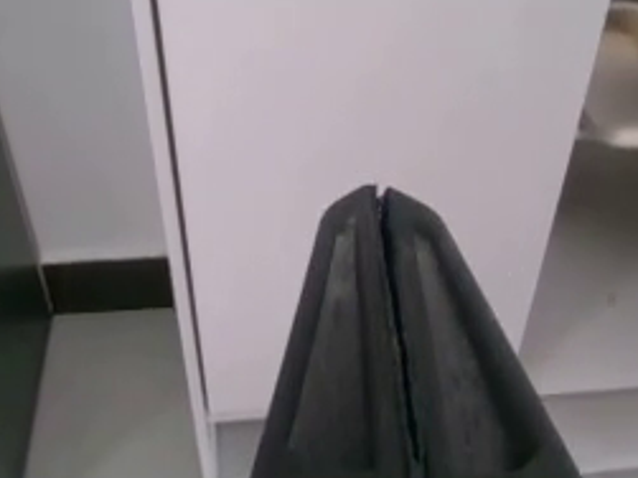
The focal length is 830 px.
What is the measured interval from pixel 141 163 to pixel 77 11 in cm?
15.1

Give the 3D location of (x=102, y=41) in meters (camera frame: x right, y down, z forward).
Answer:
(-0.174, -0.159, 0.671)

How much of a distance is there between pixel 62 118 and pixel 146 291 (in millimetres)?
208

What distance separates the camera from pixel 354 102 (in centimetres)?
44.2

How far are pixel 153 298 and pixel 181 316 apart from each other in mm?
329

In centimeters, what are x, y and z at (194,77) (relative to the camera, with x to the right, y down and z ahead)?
(-6.3, -8.1, 42.1)

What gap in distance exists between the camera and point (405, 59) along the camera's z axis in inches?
16.91

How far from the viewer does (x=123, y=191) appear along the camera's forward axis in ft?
2.525

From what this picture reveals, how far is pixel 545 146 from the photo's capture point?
0.477 metres

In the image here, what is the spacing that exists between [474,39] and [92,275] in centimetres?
51.6

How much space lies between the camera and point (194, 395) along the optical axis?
0.581 metres

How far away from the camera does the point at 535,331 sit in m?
0.672

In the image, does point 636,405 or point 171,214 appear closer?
point 171,214

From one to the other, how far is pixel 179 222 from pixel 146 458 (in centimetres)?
31.7

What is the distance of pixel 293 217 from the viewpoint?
487 millimetres

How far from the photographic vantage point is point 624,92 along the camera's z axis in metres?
0.553

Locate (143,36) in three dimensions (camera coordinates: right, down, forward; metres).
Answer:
(-0.085, -0.098, 0.403)

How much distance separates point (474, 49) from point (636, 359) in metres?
0.341

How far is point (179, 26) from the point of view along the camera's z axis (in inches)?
15.80

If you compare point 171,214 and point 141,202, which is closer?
point 171,214
